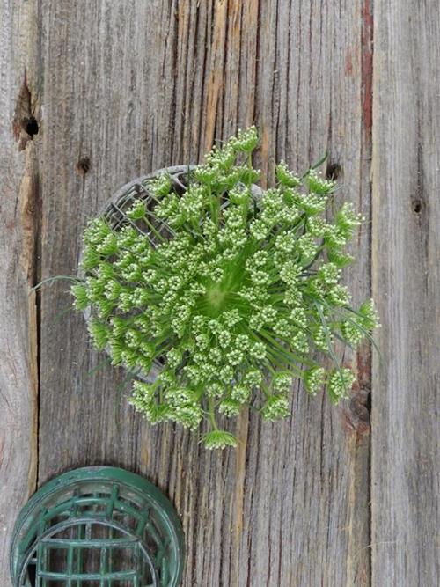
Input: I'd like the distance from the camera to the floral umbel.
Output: Around 15.0 inches
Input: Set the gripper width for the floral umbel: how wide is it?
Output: Around 4.5 inches
